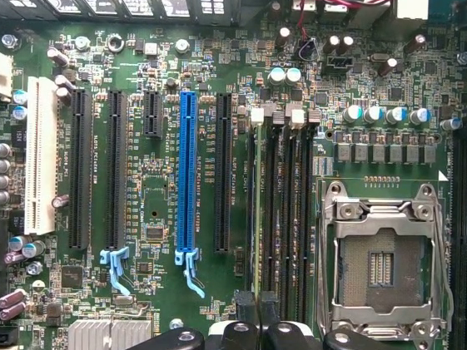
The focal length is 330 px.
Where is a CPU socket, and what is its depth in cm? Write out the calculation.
Pixel: (382, 263)
Edge pixels: (317, 267), (444, 267)
Size in the image = 444 - 317 = 127 px
Physical size: about 7.8 cm
Distance from the camera = focal length * physical size / size in the image = 330 * 7.8 / 127 = 20.3 cm
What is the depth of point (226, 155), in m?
0.191
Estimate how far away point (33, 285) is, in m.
0.190
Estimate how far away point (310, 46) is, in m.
0.180
